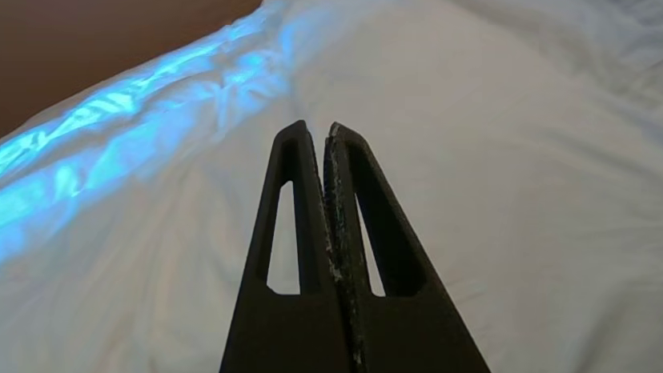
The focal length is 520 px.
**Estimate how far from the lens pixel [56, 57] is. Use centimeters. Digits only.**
262.6

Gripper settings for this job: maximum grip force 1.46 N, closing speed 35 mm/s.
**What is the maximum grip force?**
The maximum grip force is 1.46 N.

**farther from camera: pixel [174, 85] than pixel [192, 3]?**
No.

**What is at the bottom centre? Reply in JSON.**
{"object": "black gripper fingers"}

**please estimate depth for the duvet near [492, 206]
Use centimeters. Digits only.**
46.9

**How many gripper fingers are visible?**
There are two gripper fingers visible.

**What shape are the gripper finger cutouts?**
Tall, narrow and tapered

